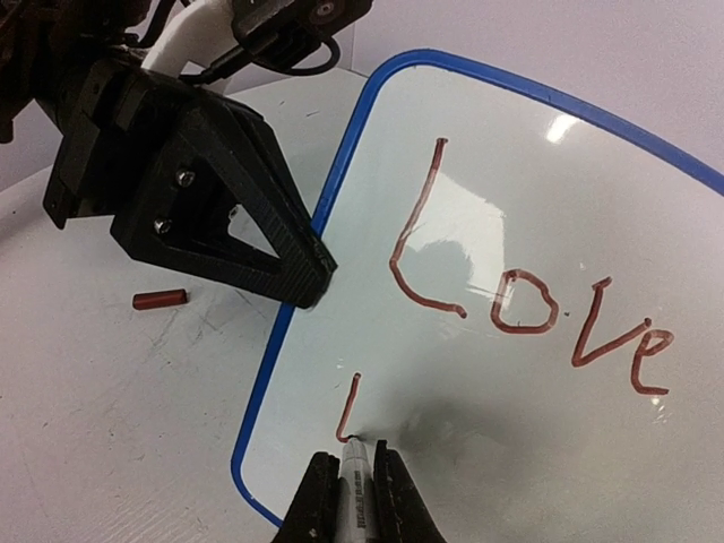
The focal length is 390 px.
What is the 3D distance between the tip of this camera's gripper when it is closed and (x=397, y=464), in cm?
1.7

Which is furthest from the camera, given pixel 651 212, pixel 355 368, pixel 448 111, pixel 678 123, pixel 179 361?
pixel 678 123

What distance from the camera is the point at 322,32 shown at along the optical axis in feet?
0.441

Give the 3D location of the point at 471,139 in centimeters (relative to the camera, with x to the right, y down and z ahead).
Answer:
(3.5, -3.9, 10.8)

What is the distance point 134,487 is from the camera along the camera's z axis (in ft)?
0.596

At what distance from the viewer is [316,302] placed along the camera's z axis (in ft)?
0.448

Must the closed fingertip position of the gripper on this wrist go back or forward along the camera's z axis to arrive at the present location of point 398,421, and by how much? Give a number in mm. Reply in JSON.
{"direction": "forward", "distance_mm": 33}

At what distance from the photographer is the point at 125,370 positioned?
235 millimetres

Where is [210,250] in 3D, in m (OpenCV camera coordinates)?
(-0.054, -0.008, 0.140)

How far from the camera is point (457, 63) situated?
0.106 meters

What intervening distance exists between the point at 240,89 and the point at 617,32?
594 millimetres

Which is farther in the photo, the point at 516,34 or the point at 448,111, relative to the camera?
the point at 516,34

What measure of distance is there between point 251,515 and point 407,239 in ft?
0.572

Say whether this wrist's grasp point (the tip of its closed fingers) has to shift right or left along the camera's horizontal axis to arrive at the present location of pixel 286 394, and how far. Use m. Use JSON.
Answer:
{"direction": "left", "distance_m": 0.028}

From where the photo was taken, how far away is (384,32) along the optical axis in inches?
25.35

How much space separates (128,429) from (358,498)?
0.666ft

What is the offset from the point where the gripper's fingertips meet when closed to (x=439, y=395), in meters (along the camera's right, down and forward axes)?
(0.026, -0.011, 0.026)

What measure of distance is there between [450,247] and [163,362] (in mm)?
218

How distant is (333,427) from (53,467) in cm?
19.9

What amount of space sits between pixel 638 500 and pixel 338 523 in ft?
0.347

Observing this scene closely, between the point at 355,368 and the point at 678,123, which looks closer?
the point at 355,368

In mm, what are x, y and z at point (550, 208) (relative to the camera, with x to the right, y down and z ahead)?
(56, -18, 100)

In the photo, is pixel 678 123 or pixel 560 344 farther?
pixel 678 123

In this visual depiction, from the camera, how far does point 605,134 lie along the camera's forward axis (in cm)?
9.0

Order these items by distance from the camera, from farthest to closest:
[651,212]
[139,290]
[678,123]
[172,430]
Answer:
[678,123] → [139,290] → [172,430] → [651,212]

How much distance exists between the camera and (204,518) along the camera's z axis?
0.177 m

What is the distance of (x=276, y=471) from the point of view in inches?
6.12
